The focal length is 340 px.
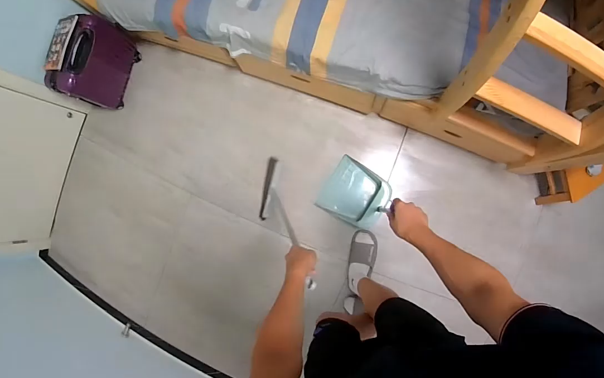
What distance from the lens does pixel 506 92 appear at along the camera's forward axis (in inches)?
28.00

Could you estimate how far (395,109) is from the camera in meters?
1.24

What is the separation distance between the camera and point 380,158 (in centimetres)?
141.3

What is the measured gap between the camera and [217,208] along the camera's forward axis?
149.2 centimetres

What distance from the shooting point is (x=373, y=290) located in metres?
1.13

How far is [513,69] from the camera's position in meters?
0.97

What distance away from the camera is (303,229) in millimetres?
1436

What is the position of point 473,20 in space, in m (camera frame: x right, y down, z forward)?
(0.591, -0.533, 0.942)

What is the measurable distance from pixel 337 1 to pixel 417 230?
0.80m

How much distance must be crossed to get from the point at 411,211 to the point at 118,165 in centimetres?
143.8

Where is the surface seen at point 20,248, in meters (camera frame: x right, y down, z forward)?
(-1.534, 0.396, 1.411)

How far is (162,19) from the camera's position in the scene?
1135 millimetres

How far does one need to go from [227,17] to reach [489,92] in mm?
901

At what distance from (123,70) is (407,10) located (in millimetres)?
1407

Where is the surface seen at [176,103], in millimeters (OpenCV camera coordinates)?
(-583, -389, 1487)

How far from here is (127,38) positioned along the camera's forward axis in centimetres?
155.3
